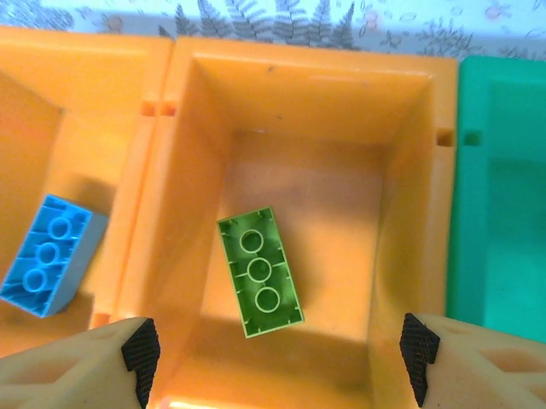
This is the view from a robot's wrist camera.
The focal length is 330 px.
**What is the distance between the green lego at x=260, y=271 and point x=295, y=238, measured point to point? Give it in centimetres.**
Best guess: 3.3 cm.

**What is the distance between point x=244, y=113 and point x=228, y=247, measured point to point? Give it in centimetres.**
Best guess: 7.6 cm.

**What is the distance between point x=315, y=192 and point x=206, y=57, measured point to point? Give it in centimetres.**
Best guess: 9.9 cm.

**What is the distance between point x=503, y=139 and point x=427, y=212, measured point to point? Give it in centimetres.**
Best guess: 8.8 cm.

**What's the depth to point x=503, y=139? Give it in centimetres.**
Maybe 17.4 cm.

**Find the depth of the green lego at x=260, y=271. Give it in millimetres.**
178 mm from the camera.

